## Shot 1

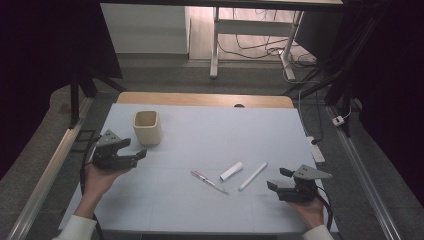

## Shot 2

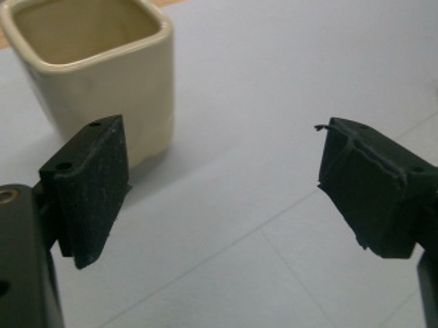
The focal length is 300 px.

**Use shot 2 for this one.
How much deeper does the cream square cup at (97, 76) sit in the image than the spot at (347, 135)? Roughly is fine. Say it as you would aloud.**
Five centimetres.

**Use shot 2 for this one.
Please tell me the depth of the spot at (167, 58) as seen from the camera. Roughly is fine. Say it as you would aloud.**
Seventeen centimetres.

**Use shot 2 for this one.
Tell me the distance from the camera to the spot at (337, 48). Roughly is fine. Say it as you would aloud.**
Thirty-six centimetres.

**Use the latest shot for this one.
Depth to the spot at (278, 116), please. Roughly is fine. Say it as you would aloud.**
Twenty-nine centimetres.

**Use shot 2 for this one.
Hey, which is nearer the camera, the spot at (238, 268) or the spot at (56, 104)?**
The spot at (56, 104).

